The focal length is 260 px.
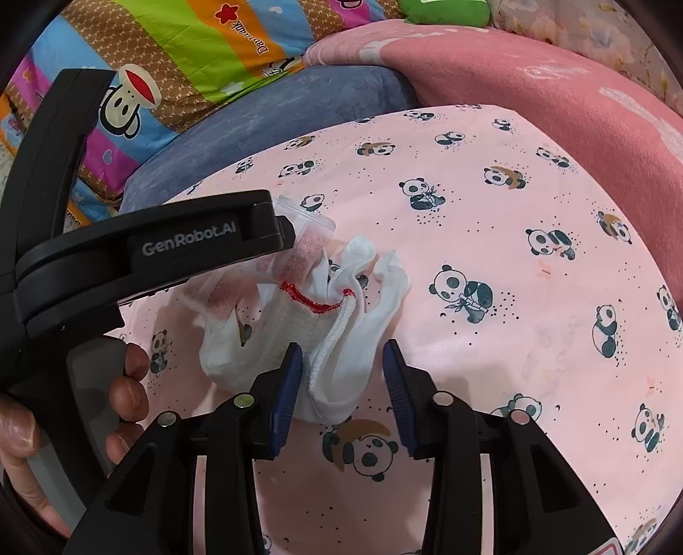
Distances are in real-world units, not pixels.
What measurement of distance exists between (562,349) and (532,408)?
34mm

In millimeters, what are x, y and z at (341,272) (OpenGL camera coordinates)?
(-1, 8, -146)

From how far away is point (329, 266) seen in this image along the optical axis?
0.15 m

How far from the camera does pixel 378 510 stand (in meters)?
0.08

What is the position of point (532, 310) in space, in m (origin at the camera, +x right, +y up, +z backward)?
(0.098, -0.012, -0.111)

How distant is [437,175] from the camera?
178 mm

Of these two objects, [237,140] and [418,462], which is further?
[237,140]

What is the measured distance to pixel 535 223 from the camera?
0.14m

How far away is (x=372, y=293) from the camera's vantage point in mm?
140

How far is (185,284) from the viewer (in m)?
0.14

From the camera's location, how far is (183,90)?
0.47 metres

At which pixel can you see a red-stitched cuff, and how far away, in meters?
(341, 324), 0.119 meters

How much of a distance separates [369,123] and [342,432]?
28.6 centimetres

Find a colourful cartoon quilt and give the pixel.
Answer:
[179,56]

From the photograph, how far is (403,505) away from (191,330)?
0.17 m

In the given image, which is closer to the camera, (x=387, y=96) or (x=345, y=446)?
(x=345, y=446)

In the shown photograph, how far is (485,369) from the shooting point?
0.345 ft

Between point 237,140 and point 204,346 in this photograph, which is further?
point 237,140

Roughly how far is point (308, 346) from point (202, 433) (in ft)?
0.21
